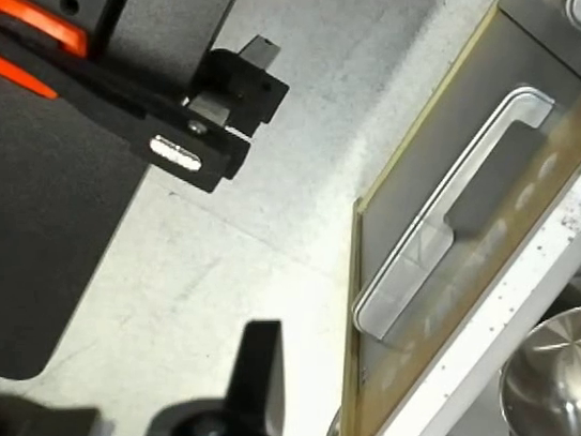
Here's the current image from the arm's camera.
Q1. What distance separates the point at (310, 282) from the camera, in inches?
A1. 46.2 inches

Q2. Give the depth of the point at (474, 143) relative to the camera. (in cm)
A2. 59.0 centimetres

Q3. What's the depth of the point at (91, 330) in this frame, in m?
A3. 1.251 metres

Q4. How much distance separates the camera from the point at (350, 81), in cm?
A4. 103.6 centimetres

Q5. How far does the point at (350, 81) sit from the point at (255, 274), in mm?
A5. 327 millimetres

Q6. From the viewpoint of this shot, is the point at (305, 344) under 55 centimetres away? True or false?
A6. False

